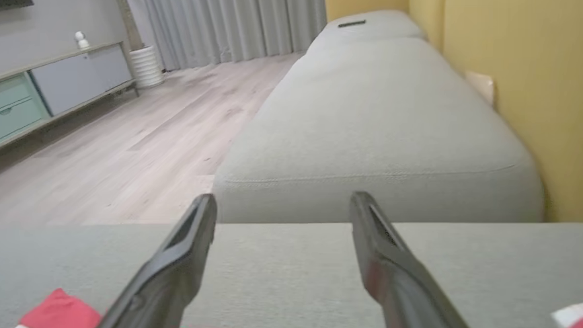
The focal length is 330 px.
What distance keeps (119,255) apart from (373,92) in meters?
0.63

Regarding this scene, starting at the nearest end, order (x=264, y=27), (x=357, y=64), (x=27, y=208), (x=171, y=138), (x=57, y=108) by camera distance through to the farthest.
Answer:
(x=357, y=64) < (x=27, y=208) < (x=171, y=138) < (x=57, y=108) < (x=264, y=27)

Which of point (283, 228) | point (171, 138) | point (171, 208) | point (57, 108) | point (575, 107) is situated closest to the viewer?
point (283, 228)

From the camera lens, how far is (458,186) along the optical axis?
0.51 m

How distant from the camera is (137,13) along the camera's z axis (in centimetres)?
356.0

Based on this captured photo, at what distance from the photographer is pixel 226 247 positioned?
37.0cm

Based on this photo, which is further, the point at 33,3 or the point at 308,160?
the point at 33,3

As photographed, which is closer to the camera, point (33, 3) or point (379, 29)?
point (379, 29)

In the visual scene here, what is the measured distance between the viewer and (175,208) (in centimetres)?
118.1

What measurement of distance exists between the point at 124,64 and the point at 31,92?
944mm

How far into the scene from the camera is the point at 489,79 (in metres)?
0.76

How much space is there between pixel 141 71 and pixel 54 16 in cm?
81.8

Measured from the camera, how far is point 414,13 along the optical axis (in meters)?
2.00

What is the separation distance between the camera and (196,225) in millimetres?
92

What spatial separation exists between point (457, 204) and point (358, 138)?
0.19 m

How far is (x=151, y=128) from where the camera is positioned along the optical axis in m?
2.08

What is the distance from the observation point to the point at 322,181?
0.55 metres

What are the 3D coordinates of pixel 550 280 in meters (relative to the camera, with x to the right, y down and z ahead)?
(0.210, 0.094, 0.267)

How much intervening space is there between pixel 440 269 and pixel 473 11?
0.90 m

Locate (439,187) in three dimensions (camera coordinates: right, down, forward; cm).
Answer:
(22.4, 3.6, 51.0)

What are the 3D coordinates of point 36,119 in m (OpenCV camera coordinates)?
(-1.620, -0.286, 2.030)

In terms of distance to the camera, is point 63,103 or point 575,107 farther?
point 63,103

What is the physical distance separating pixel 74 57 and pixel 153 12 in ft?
5.50
